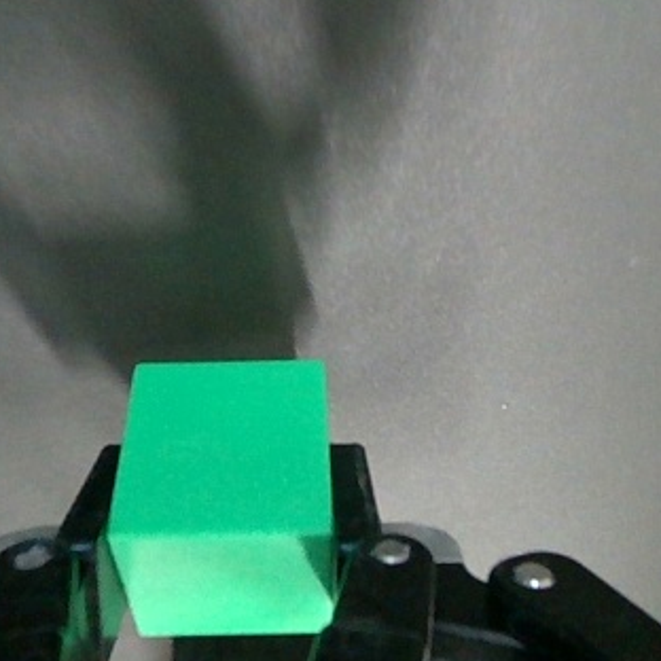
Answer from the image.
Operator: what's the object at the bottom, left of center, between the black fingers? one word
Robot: Cube
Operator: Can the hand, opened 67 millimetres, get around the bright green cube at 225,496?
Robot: Yes.
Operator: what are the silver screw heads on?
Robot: The silver screw heads are on the black gripper parts.
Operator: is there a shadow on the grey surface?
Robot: Yes, there's a dark shadow across the upper left of it.
